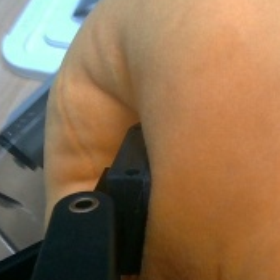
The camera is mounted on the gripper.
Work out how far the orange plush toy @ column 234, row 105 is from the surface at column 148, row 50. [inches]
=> 1.0 in or so.
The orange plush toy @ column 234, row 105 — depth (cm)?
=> It's about 7.1 cm away.
